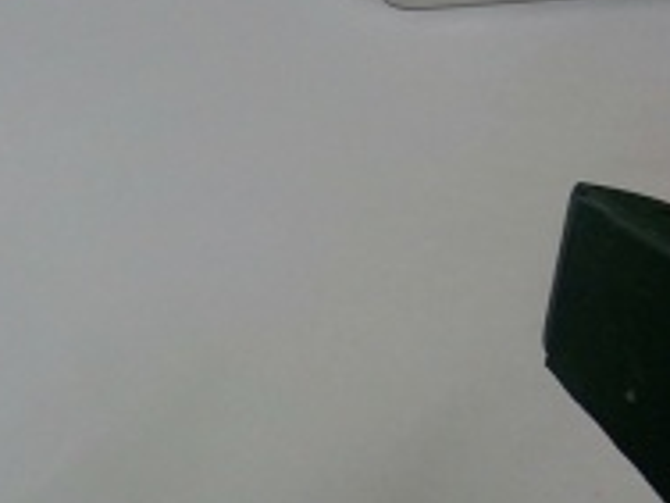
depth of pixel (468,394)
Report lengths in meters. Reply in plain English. About 0.222 m.
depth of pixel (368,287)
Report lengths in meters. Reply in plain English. About 0.255 m.
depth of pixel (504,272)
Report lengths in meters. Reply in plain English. About 0.262 m.
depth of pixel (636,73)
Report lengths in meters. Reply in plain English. About 0.367 m.
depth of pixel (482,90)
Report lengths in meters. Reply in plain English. About 0.356 m.
